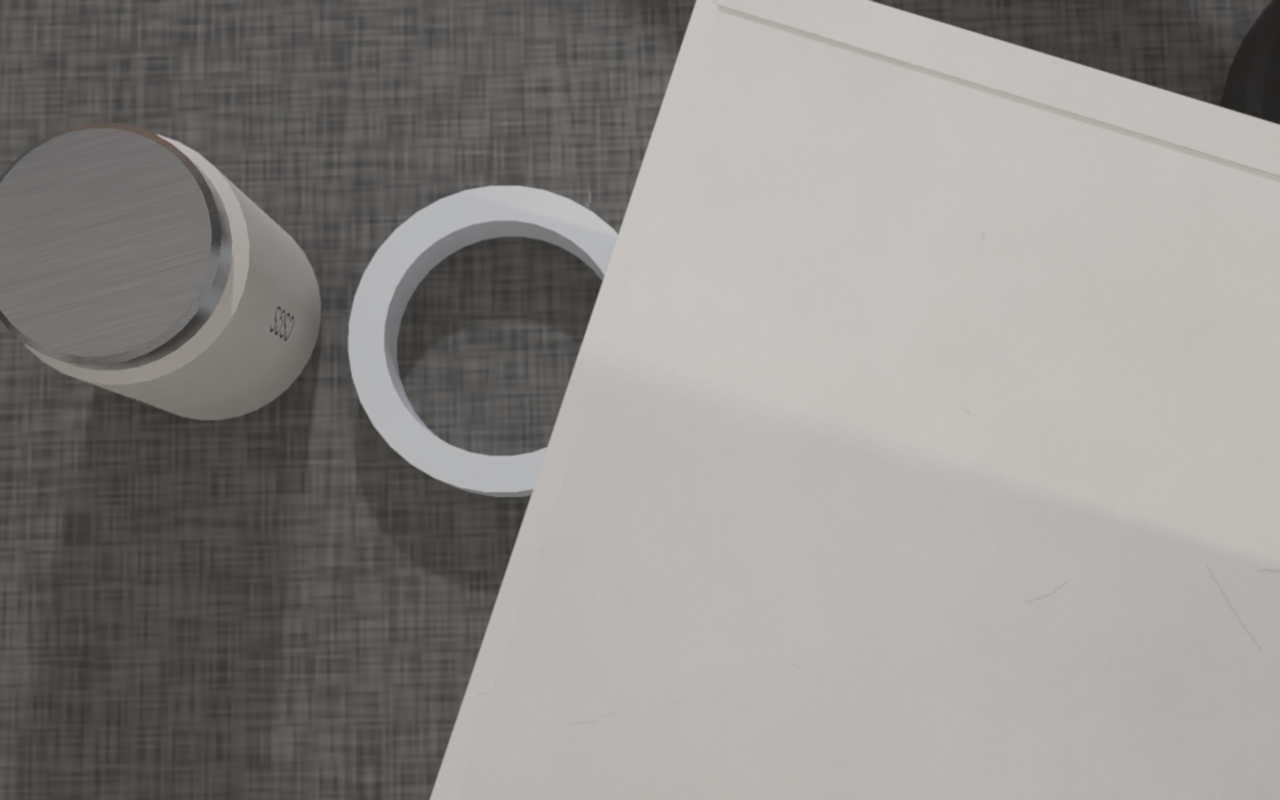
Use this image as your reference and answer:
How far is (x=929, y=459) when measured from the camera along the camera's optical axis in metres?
0.271

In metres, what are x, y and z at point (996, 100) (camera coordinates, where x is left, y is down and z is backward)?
(-0.059, -0.049, -0.277)

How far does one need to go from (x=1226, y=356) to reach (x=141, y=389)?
30.9cm

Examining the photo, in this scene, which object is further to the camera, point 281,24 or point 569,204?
point 281,24

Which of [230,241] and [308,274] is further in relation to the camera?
[308,274]

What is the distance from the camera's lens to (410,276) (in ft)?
1.795

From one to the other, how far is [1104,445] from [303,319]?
1.052ft

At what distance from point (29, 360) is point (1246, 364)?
420 mm

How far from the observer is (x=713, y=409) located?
273 millimetres

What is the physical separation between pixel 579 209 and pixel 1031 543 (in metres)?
0.294

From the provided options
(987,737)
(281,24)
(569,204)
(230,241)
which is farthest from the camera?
(281,24)

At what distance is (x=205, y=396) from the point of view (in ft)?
1.659

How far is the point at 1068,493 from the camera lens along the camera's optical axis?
0.270 meters

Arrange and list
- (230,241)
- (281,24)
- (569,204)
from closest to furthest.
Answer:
(230,241)
(569,204)
(281,24)

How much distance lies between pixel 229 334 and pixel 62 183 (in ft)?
0.195

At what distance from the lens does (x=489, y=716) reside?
0.879 ft

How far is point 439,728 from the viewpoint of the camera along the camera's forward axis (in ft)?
1.786

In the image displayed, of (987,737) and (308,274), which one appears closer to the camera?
(987,737)

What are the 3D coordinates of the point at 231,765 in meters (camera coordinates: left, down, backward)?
(0.132, 0.118, -0.545)

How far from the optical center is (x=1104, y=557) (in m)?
0.268

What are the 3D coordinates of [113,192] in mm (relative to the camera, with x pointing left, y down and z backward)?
(140, -55, -447)

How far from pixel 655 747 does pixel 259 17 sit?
1.257 ft

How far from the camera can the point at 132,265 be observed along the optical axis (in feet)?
1.460
